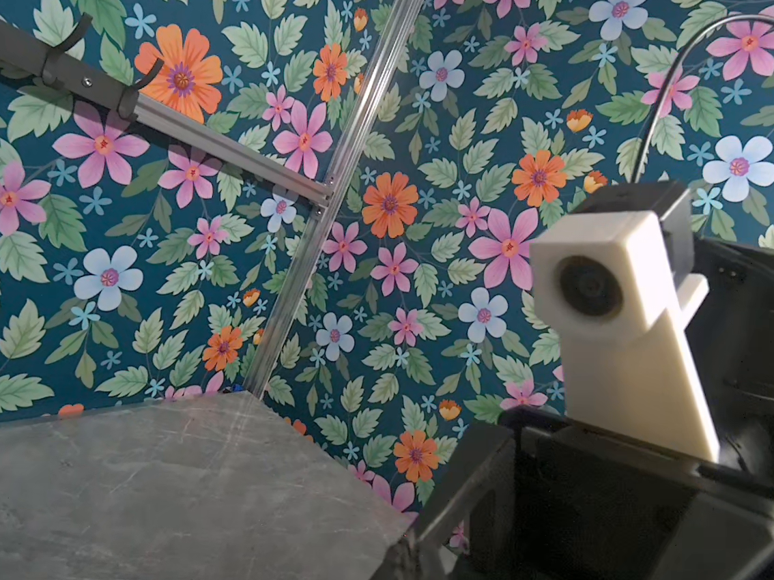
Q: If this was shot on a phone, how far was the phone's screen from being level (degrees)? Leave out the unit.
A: 83
